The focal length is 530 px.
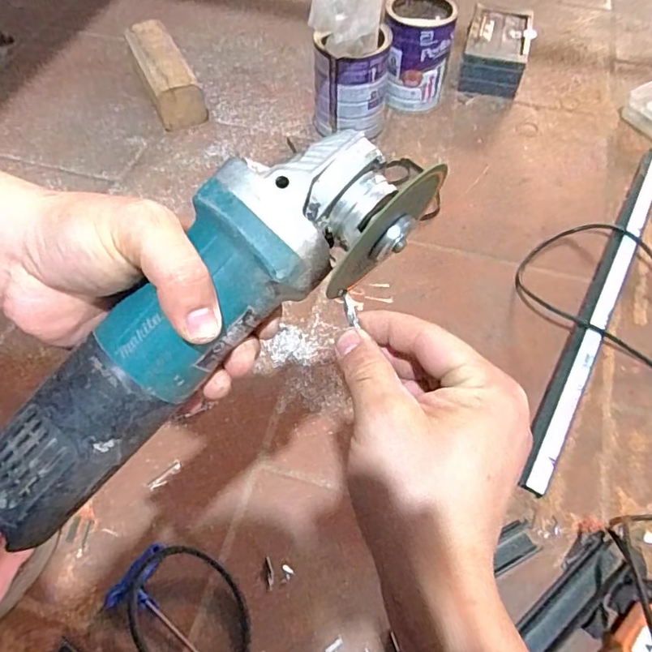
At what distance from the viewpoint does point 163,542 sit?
579 mm

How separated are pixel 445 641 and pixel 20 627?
0.527 meters

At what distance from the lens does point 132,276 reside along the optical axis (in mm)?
251

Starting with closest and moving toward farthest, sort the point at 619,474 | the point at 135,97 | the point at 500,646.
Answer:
the point at 500,646 < the point at 619,474 < the point at 135,97

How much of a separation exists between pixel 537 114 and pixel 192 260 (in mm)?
961

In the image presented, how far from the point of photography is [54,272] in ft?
0.807

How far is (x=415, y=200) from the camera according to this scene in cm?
26.9

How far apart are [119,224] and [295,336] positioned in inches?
19.77

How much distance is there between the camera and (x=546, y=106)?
101.5cm

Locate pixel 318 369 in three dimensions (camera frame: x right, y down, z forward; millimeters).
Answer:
(-10, 57, 704)

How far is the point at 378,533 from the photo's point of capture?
8.79 inches

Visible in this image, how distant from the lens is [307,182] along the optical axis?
0.256 meters

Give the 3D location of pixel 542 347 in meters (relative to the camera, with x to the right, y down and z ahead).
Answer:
(0.293, 0.029, 0.721)

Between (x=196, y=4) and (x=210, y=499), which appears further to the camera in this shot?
(x=196, y=4)

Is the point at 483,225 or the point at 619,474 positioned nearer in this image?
the point at 619,474

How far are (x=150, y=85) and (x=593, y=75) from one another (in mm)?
849

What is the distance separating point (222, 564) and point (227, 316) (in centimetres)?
41.0

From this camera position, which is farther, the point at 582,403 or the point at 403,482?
the point at 582,403

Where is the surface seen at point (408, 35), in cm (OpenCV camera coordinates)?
(13.8, -48.6, 89.1)

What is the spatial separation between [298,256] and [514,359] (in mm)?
551

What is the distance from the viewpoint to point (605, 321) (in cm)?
73.1

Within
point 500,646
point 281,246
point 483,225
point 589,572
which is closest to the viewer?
point 500,646

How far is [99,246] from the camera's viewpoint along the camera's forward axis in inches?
9.36
